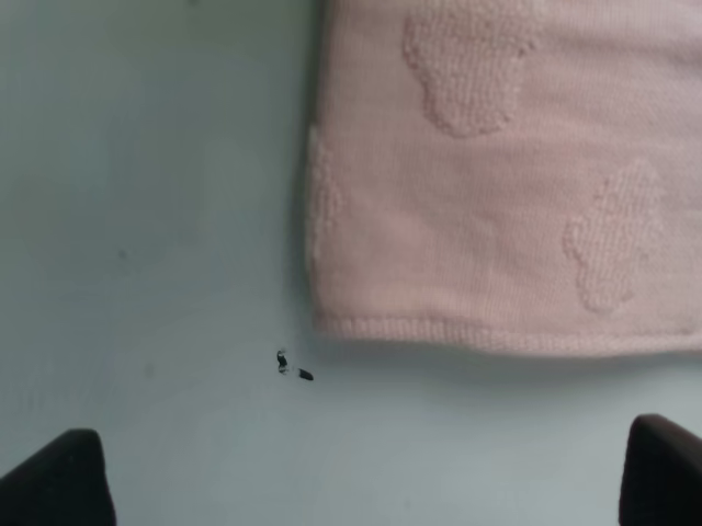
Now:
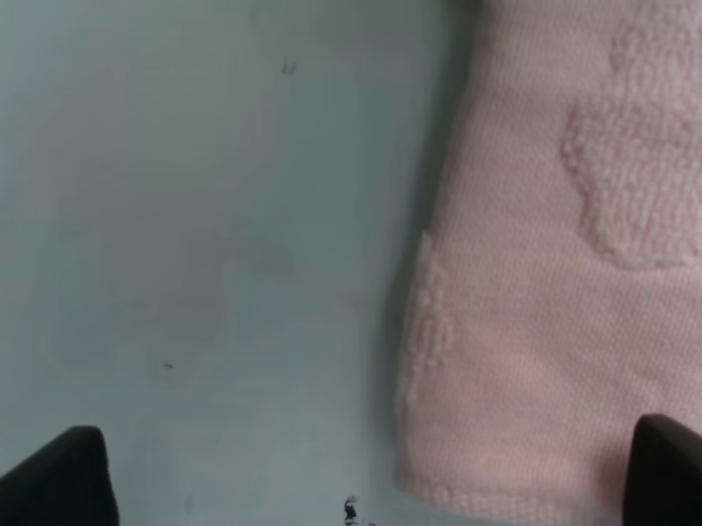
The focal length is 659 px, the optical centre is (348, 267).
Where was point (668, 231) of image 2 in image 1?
[485, 105]
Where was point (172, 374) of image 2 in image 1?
[124, 264]
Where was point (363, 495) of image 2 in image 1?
[289, 346]
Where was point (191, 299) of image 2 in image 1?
[132, 200]
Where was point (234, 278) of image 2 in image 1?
[165, 179]
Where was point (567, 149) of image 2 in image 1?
[407, 50]
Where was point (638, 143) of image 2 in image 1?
[456, 40]
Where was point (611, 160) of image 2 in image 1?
[439, 55]
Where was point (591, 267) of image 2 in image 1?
[435, 139]
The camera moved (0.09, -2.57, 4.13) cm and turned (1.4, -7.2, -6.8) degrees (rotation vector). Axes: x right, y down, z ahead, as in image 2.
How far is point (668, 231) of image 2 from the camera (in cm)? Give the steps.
Match in image 1: (485, 105)
Lens distortion: small
Corrected for the turn = (485, 105) rotated by (-1.4, 7.2, 6.8) degrees = (591, 139)
Disparity in y = 139 − 231 = -92 px
Pixels from centre = 139 − 267 = -128 px
Depth = (focal length × move down − pixels from centre × move ahead) ÷ disparity = (659 × (-2.57) − (-128) × 4.13) ÷ (-92) = (-1693.63 − (-528.64)) ÷ (-92) = -1164.99 ÷ (-92) = 12.7 cm
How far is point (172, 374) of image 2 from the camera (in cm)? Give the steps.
Match in image 1: (124, 264)
Lens distortion: small
Corrected for the turn = (124, 264) rotated by (-1.4, 7.2, 6.8) degrees = (214, 259)
Disparity in y = 259 − 374 = -115 px
Pixels from centre = 259 − 267 = -8 px
Depth = (focal length × move down − pixels from centre × move ahead) ÷ disparity = (659 × (-2.57) − (-8) × 4.13) ÷ (-115) = (-1693.63 − (-33.04)) ÷ (-115) = -1660.59 ÷ (-115) = 14.4 cm
